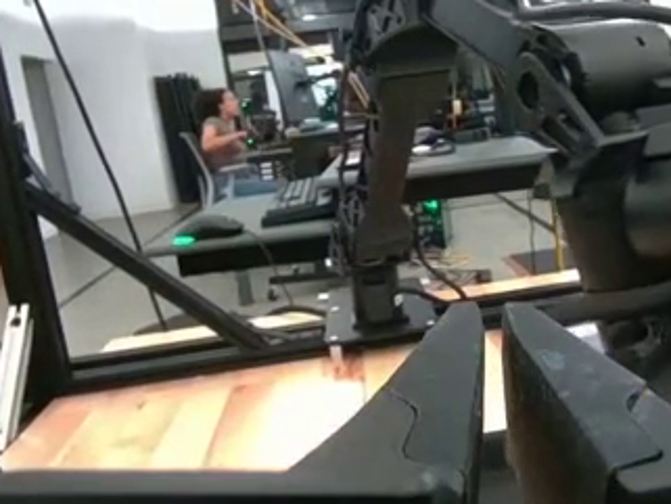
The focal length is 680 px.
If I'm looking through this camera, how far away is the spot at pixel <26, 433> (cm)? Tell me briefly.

Estimated at 70.1 cm.

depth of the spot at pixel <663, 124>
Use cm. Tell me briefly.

29.3 cm, roughly.

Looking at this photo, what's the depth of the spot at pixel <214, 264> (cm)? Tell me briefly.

It's 118.0 cm away.

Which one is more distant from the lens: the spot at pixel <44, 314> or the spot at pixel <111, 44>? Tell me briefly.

I think the spot at pixel <111, 44>.

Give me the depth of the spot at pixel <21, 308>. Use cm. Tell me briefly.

Roughly 75.0 cm.

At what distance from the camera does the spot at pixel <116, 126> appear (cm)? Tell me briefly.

I'd say 534.9 cm.

